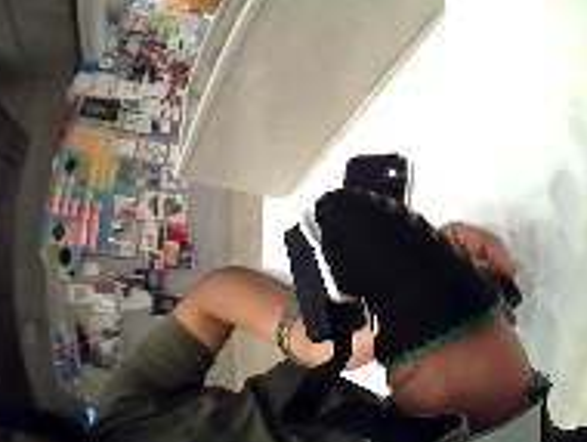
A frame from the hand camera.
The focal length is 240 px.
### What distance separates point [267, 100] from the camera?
It's 7.9in away.

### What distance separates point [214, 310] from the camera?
It's 12.5in away.

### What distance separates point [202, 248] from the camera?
It's 87.4in away.

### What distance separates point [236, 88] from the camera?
It's 7.2in away.

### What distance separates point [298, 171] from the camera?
It's 11.6in away.

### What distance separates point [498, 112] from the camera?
It's 5.1in away.

